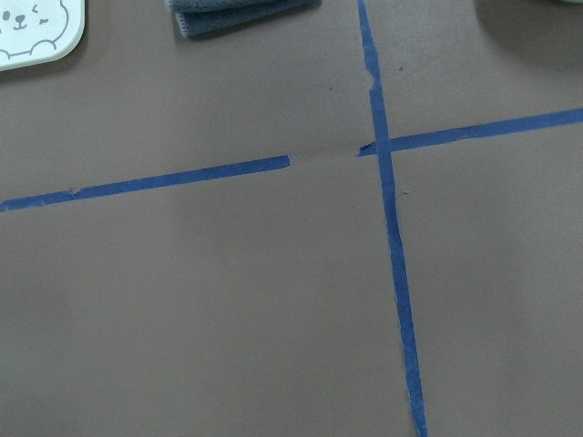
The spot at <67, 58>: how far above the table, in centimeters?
~0.0 cm.
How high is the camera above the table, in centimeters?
~31.9 cm.
